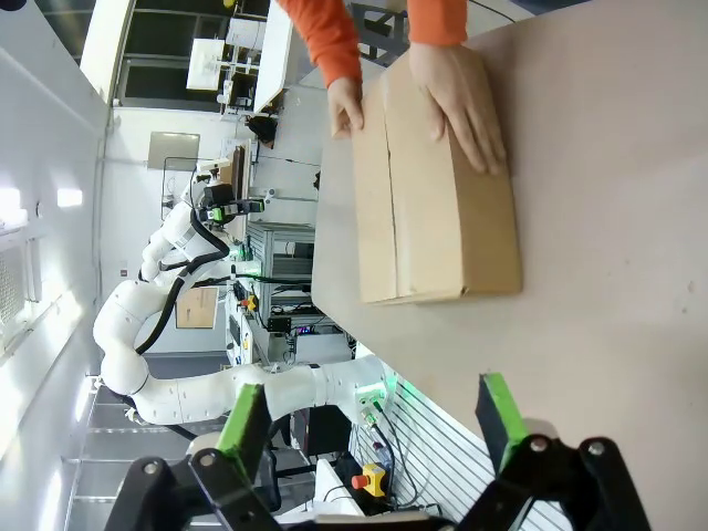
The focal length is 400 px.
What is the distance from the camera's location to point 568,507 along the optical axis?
0.280 feet

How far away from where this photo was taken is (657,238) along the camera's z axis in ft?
1.017

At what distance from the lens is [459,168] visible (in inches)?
18.90

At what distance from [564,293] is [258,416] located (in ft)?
1.402

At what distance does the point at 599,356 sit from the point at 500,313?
188mm

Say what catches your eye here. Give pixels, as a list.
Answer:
- box [443, 211]

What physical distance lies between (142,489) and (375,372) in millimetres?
972

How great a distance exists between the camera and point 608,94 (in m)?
0.344

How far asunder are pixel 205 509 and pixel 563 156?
19.36 inches

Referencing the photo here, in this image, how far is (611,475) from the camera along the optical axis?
0.243 feet

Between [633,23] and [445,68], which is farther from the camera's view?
[445,68]

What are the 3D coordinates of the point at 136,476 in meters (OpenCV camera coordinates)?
(-0.053, 0.049, 0.083)

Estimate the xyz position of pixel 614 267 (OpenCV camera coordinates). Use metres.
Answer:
(0.283, -0.012, 0.365)

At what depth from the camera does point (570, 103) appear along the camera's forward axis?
0.402m

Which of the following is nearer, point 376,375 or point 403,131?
point 403,131

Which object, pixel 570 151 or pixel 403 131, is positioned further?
pixel 403 131

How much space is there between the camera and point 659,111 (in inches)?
11.29

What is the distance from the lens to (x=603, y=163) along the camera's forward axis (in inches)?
14.46
